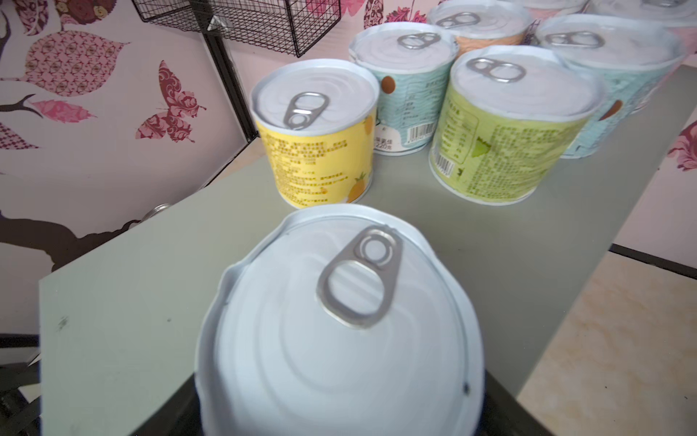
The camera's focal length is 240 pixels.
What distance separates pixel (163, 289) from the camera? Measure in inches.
5.6 in
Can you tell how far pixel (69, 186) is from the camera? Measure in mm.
481 mm
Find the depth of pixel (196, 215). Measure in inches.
6.9 in
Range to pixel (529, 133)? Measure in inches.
4.7 in
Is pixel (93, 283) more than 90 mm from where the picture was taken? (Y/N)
Y
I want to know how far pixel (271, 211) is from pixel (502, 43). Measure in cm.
19.7 cm
